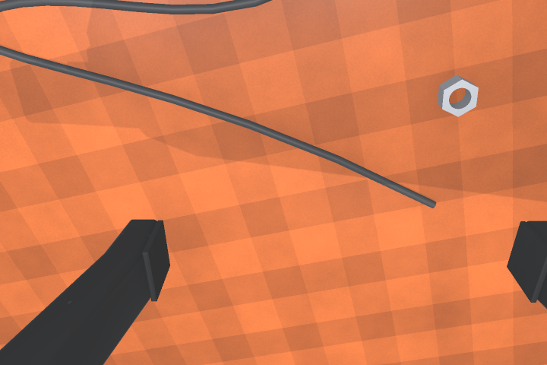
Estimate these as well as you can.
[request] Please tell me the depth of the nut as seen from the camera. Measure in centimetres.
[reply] 21.4
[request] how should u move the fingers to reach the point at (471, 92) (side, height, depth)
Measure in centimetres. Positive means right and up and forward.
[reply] (7.0, 2.0, 9.1)
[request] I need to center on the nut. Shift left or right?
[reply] right
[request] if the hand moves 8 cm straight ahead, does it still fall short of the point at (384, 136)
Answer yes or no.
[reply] yes
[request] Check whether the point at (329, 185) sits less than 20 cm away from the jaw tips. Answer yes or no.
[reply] yes
